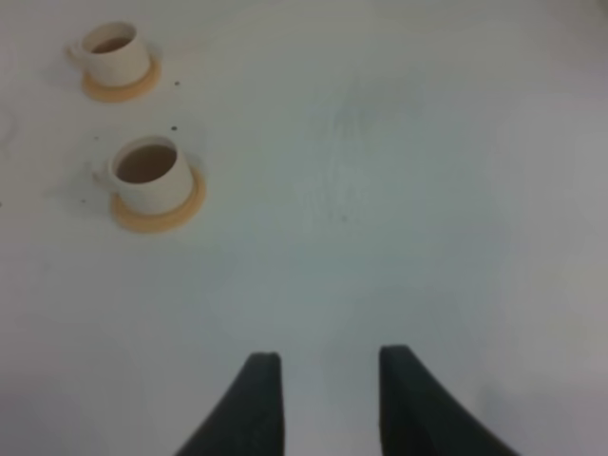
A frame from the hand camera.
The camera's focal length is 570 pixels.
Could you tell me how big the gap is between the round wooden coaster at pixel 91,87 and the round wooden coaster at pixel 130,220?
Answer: Approximately 5 inches
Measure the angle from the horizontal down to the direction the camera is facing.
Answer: Approximately 52°
